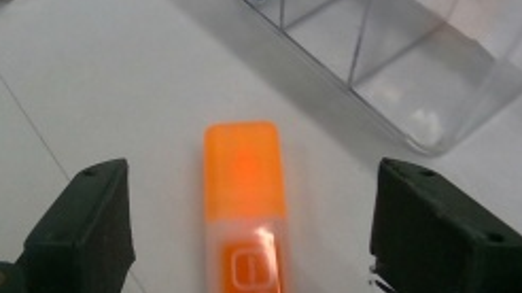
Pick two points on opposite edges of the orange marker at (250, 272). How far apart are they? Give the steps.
Real size ≈ 2.2 cm
Edge pixels: (209, 274), (283, 272)
Size in the image = sqrt((283 - 209)^2 + (274 - 272)^2) = 74 px
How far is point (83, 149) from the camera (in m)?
0.185
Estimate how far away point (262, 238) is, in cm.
14.1
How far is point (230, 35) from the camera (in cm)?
20.8
